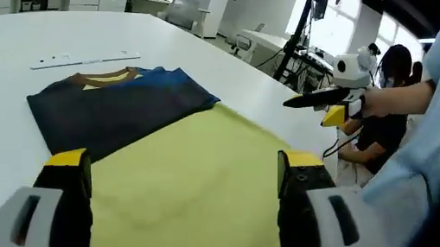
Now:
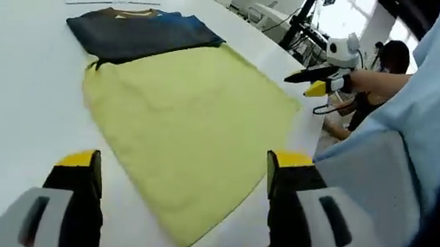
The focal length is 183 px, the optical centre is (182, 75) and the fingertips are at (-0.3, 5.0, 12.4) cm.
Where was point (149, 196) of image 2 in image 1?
out of view
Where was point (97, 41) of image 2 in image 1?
[60, 133]
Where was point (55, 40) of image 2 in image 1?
[15, 122]
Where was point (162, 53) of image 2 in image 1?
[142, 140]
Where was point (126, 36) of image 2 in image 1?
[95, 120]
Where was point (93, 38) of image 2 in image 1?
[56, 127]
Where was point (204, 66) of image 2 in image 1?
[197, 143]
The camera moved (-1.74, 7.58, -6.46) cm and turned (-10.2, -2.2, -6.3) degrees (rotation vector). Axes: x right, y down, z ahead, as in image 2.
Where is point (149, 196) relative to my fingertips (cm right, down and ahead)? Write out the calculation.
In image 1: out of view, so can't triangulate
Depth by eye ≈ 13.2 cm
Right of the camera ≈ -2.9 cm
Down from the camera ≈ 10.5 cm
Offset = (right, down, depth) - fingertips = (-2.9, 10.5, 13.2) - (-0.3, 5.0, 12.4) = (-2.6, 5.5, 0.8) cm
Between the fingers? no
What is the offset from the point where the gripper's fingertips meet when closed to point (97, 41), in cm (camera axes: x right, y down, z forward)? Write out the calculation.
In image 1: (60, 133)
Lens distortion: too large to triangulate
Depth by eye ≈ 26.2 cm
Right of the camera ≈ -13.5 cm
Down from the camera ≈ -5.3 cm
Offset = (right, down, depth) - fingertips = (-13.5, -5.3, 26.2) - (-0.3, 5.0, 12.4) = (-13.2, -10.3, 13.8) cm
Between the fingers? no
